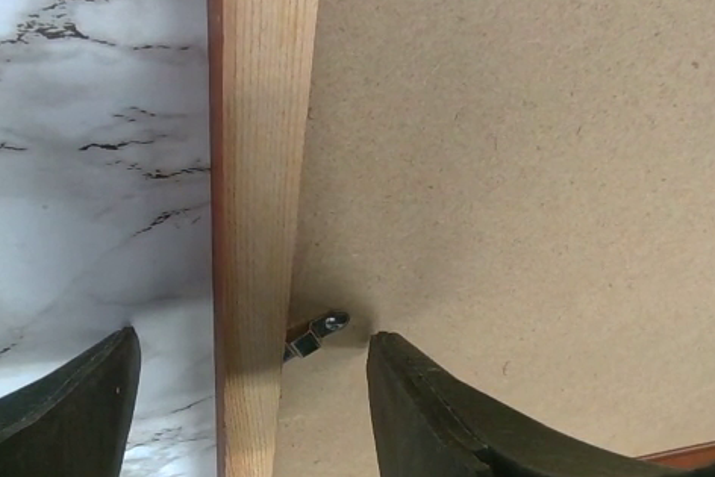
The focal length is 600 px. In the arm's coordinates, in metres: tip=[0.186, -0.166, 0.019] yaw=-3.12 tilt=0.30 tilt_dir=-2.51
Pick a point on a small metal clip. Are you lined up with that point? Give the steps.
Small metal clip: pixel (303, 339)
Going straight down, the gripper lands at: (257, 346)
Gap right in the picture ≈ 0.011 m
Gap up in the picture ≈ 0.002 m
Picture right, in the arm's axes = (cos(yaw), sin(yaw)) = (cos(-3.12), sin(-3.12)) = (-1.000, -0.022)
Picture up, in the arm's axes = (-sin(yaw), cos(yaw)) = (0.022, -1.000)
Move = gap right × picture right + gap up × picture up = 0.011 × (-1.000, -0.022) + 0.002 × (0.022, -1.000) = (-0.011, -0.002) m
New position = tip + move = (0.186, -0.166) + (-0.011, -0.002) = (0.175, -0.168) m
Length of the move = √((-0.011)² + (-0.002)²) = 0.011 m
Lined up (within 0.02 m)? 0.011 < 0.02, so yes
